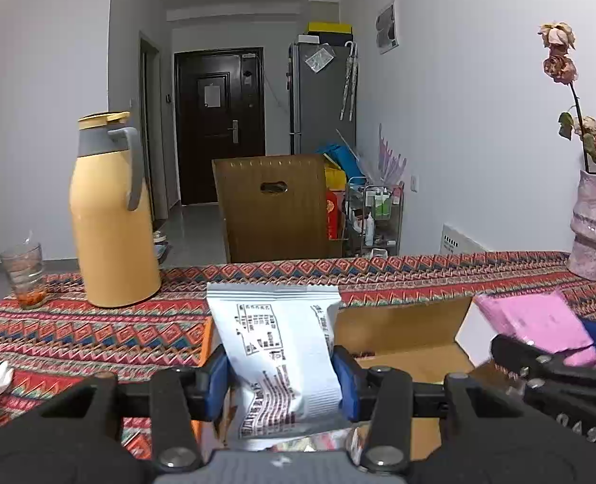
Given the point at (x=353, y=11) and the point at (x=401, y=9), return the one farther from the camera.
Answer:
The point at (x=353, y=11).
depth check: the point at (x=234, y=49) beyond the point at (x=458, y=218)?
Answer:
Yes.
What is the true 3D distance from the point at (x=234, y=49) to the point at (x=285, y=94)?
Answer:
0.95 metres.
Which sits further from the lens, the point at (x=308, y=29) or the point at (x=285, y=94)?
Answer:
The point at (x=285, y=94).
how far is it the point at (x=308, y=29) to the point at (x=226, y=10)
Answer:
1.65 metres.
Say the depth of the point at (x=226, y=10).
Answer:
3.76 metres.
